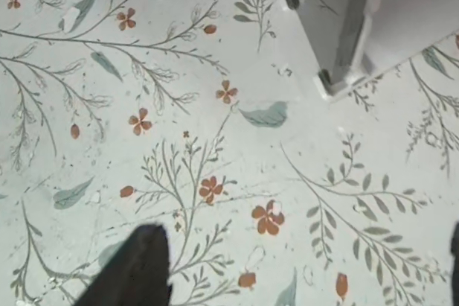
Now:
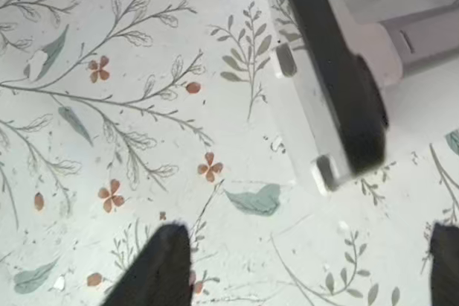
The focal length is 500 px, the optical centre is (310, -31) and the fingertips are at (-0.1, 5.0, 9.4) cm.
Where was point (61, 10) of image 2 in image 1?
out of view
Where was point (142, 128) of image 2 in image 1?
[166, 64]
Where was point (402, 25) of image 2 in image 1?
out of view
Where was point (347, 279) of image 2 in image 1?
[345, 172]
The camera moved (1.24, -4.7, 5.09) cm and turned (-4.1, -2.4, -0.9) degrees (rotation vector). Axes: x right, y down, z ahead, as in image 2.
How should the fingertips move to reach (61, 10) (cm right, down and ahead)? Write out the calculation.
Match in image 1: out of view, so can't triangulate
Depth ~ 29.4 cm
Right of the camera = (x - centre x) * depth / focal length = (61 - 310) * 29.4 / 500 = -14.6 cm
Down from the camera = (y - centre y) * depth / focal length = (10 - (-31)) * 29.4 / 500 = 2.4 cm
Offset = (right, down, depth) - fingertips = (-14.6, 2.4, 29.4) - (-0.1, 5.0, 9.4) = (-14.5, -2.6, 20.0) cm
Is that point where the fingertips would close? no
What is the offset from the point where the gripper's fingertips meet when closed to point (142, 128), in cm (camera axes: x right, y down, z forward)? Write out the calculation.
Match in image 1: (166, 64)
Lens distortion: small
With the camera's turn undone = (166, 64) rotated by (4.1, 2.4, 0.9) degrees = (189, 24)
Parallax in y = 24 - 128 = -104 px
Pixels from centre = 24 - (-31) = 55 px
Depth = (focal length * move down - pixels from centre * move ahead) / parallax = (500 * (-4.7) - 55 * 5.09) / (-104) = (-2350 - 279.95) / (-104) = -2629.95 / (-104) = 25.3 cm
Right of the camera ~ -8.5 cm
Down from the camera ~ 7.6 cm
Offset = (right, down, depth) - fingertips = (-8.5, 7.6, 25.3) - (-0.1, 5.0, 9.4) = (-8.4, 2.6, 15.9) cm
Is that point where the fingertips would close? no
